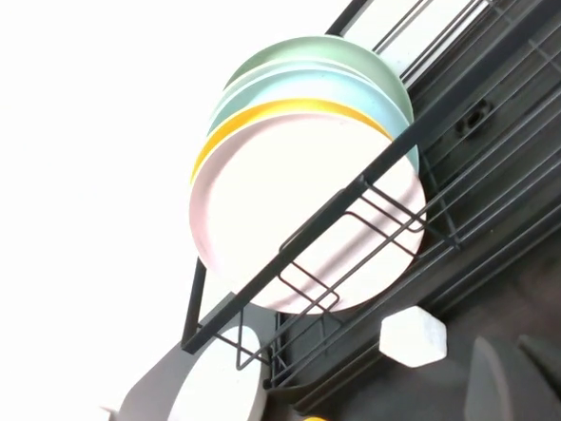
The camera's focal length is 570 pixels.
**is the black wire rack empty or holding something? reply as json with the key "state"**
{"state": "holding something"}

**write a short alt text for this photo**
a tilted view of pastel-coloured plates standing in a black wire rack.

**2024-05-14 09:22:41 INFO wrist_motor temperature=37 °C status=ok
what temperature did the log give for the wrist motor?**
37 °C

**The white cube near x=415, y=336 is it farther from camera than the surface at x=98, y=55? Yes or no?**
No.

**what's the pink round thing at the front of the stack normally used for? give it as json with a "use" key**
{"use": "serving or eating food"}

